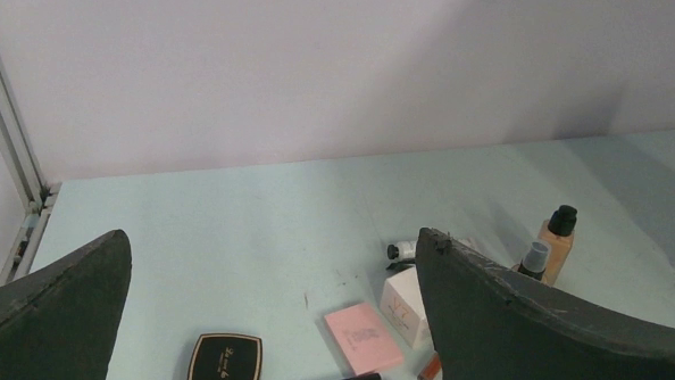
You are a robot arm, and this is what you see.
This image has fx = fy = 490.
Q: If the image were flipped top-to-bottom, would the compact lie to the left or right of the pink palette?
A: left
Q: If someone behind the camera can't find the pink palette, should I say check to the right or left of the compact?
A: right
